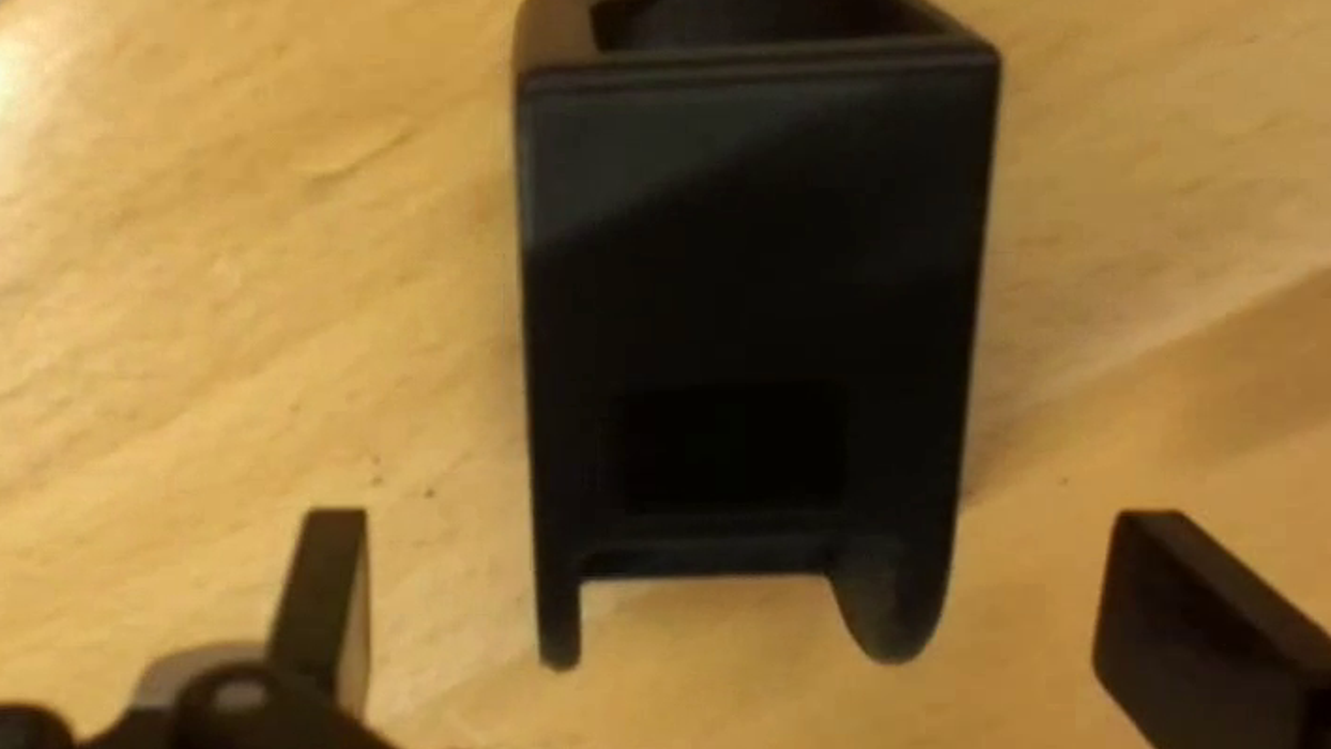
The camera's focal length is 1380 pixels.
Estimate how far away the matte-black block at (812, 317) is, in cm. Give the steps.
True span ≈ 4.4 cm
Edge pixels: (527, 323), (975, 315)
Span in pixels = √((975 - 527)² + (323 - 315)²) = 448 px
Depth = focal length × true span / span in pixels = 1380 × 4.4 / 448 = 13.6 cm
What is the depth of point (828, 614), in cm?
20.3
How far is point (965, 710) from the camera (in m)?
0.21
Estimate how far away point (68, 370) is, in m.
0.19
